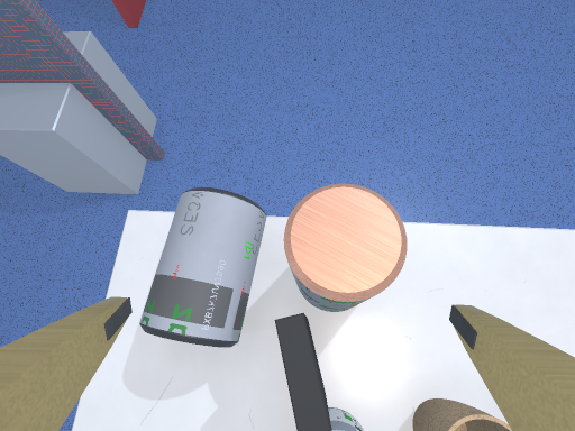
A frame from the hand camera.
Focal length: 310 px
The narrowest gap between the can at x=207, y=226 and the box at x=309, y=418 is 33 mm.
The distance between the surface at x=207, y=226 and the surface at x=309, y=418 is 136 mm.
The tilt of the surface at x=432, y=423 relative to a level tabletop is 88°.
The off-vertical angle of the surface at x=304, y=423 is 90°.
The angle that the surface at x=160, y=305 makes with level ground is 22°.
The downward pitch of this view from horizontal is 70°.
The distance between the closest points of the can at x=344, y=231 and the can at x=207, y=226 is 30 mm.
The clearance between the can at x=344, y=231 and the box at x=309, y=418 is 11 mm.
